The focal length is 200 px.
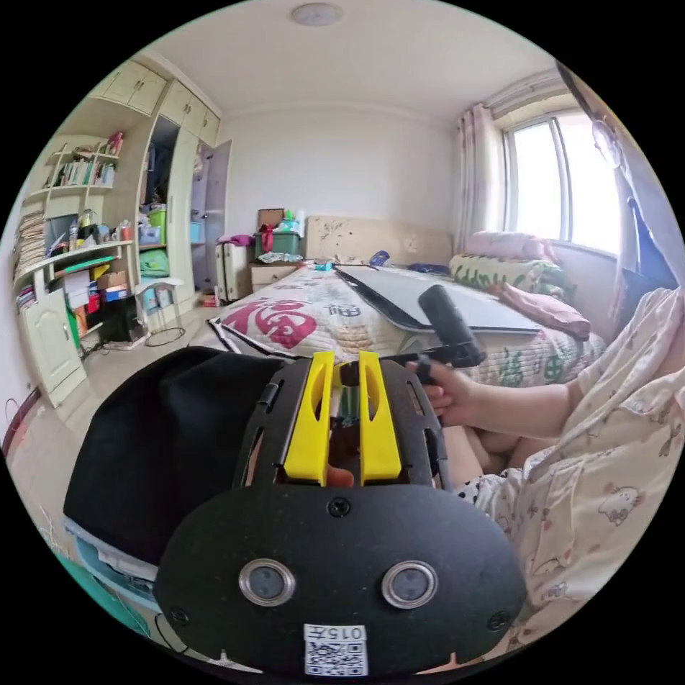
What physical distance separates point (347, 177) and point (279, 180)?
1420 mm

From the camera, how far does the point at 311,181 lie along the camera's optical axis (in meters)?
3.386

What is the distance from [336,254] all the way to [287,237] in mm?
1089

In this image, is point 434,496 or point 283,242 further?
point 283,242

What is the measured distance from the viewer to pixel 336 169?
129.18 inches

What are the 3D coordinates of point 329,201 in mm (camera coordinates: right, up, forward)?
(-282, 2912, 3590)

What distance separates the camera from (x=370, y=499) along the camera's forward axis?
47mm

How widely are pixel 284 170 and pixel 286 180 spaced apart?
230mm

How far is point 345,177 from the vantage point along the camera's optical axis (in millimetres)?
3363

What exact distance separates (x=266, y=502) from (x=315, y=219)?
458.5 cm

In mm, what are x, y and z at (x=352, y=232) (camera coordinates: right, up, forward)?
(214, 2313, 3915)

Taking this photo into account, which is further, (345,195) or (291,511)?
(345,195)

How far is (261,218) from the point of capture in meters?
3.660

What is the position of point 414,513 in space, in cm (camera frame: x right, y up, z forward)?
(2.0, -4.8, 4.2)

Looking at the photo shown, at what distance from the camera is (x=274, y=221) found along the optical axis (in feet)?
12.199

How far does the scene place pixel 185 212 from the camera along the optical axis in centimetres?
272.2

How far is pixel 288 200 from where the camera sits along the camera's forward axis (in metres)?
3.540

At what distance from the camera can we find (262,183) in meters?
3.312

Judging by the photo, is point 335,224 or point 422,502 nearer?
point 422,502

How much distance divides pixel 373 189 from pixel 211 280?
159.20 inches

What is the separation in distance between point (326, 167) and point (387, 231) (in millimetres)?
1901
